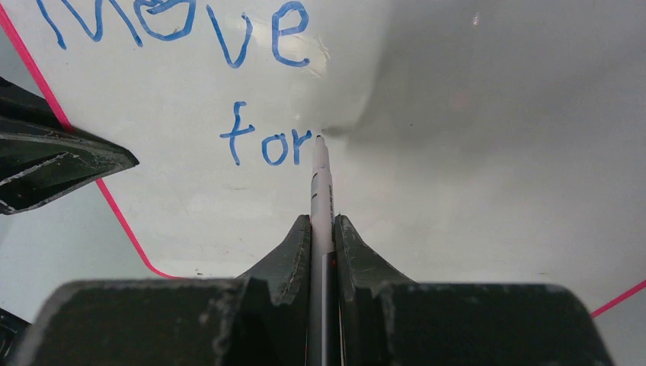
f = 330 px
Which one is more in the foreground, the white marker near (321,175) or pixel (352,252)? Pixel (352,252)
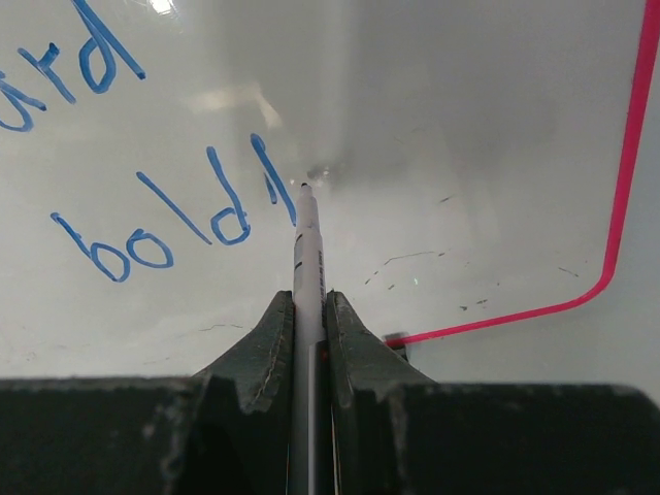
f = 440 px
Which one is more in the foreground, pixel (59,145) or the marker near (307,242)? The marker near (307,242)
